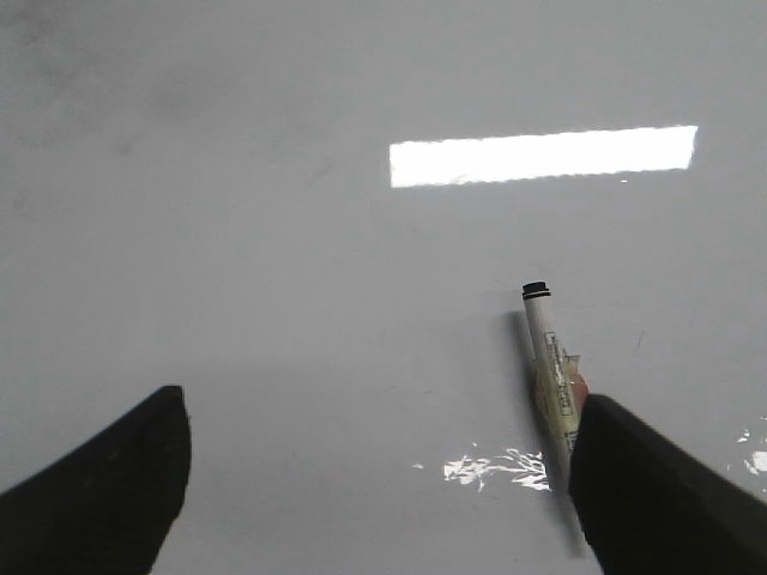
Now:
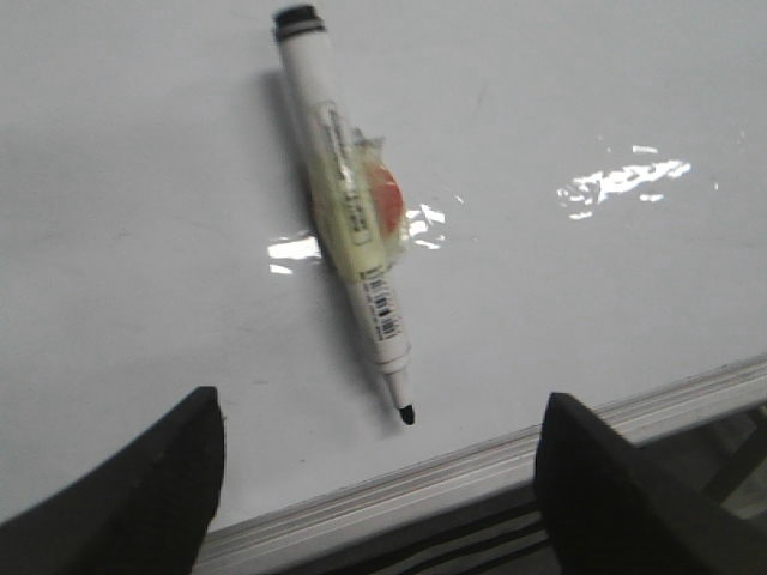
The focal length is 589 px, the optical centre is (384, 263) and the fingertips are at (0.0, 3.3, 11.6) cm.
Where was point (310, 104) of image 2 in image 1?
[541, 332]
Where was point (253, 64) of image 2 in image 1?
[503, 307]
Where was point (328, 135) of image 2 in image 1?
[551, 350]
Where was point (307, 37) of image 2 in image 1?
[540, 298]
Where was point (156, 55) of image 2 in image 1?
[455, 299]
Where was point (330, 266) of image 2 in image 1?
[542, 430]
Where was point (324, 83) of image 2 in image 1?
[549, 322]
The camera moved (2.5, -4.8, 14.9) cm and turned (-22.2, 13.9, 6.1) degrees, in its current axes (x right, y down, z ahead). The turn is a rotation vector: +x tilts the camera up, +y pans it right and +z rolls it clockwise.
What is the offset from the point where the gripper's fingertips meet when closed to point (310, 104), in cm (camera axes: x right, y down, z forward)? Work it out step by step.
Same point in image 1: (541, 332)
Lens distortion: small
Corrected for the turn = (541, 332) rotated by (22.2, -13.9, -6.1) degrees = (390, 91)
Shift in x = 390 - 310 = 80 px
Pixels from centre = 390 - 384 = 6 px
Depth = (focal length * move right - pixels from centre * move ahead) / shift = (589 * 2.5 - 6 * 14.9) / 80 = (1472.5 - 89.4) / 80 = 1383.1 / 80 = 17.3 cm
Right of the camera = (x - centre x) * depth / focal length = (310 - 384) * 17.3 / 589 = -2.2 cm
Down from the camera = (y - centre y) * depth / focal length = (104 - 263) * 17.3 / 589 = -4.7 cm
From the fingertips = (right, down, depth) - fingertips = (-2.2, -4.7, 17.3) - (0.0, 3.3, 11.6) = (-2.2, -8.0, 5.7) cm
Between the fingers? no
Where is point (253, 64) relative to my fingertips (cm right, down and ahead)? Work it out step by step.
Same point in image 1: (503, 307)
Lens distortion: small
Corrected for the turn = (503, 307) rotated by (22.2, -13.9, -6.1) degrees = (351, 67)
Shift in x = 351 - 253 = 98 px
Pixels from centre = 351 - 384 = -33 px
Depth = (focal length * move right - pixels from centre * move ahead) / shift = (589 * 2.5 - (-33) * 14.9) / 98 = (1472.5 - (-491.7)) / 98 = 1964.2 / 98 = 20.0 cm
Right of the camera = (x - centre x) * depth / focal length = (253 - 384) * 20.0 / 589 = -4.4 cm
Down from the camera = (y - centre y) * depth / focal length = (64 - 263) * 20.0 / 589 = -6.8 cm
From the fingertips = (right, down, depth) - fingertips = (-4.4, -6.8, 20.0) - (0.0, 3.3, 11.6) = (-4.4, -10.1, 8.4) cm
Between the fingers? no
